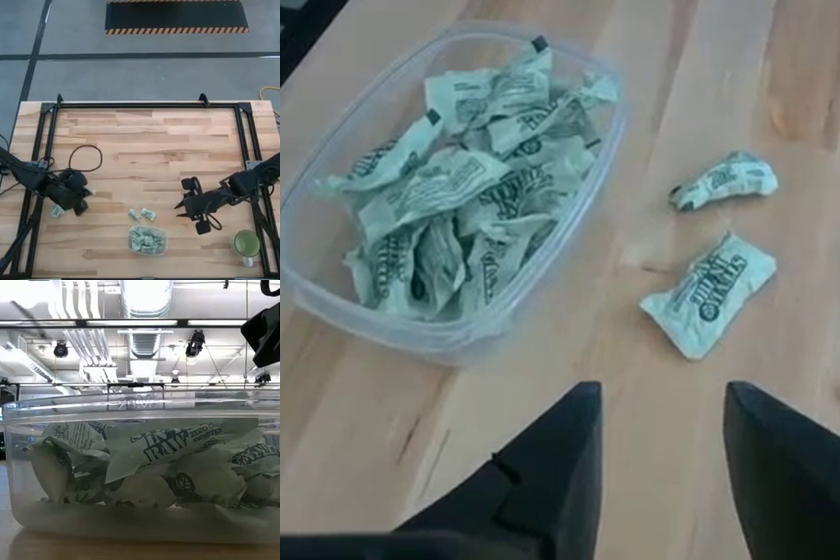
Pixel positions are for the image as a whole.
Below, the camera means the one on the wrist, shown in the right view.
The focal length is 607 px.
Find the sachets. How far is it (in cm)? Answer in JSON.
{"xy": [707, 292], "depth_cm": 24.3}
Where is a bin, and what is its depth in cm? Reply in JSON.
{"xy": [308, 286], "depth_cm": 22.8}
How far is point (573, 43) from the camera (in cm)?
32.2
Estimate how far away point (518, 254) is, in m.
0.225
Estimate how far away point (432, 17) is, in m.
0.328
